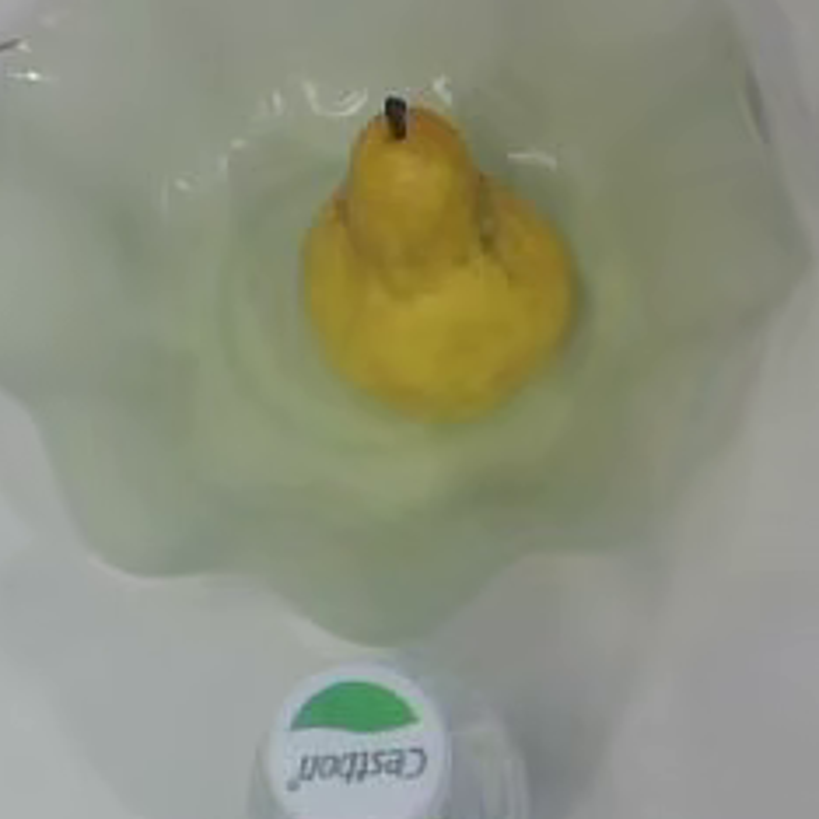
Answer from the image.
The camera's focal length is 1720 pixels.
Prompt: Relative to the photo, should the yellow pear be pushed down or up so it arrives at the bottle?
Response: down

Prompt: To end up at the bottle, does the yellow pear have to move farther from the camera or closer to it?
Response: closer

Prompt: Estimate the width of the yellow pear: is it below 12 cm? Write 1 for yes and 0 for no.
Response: 1

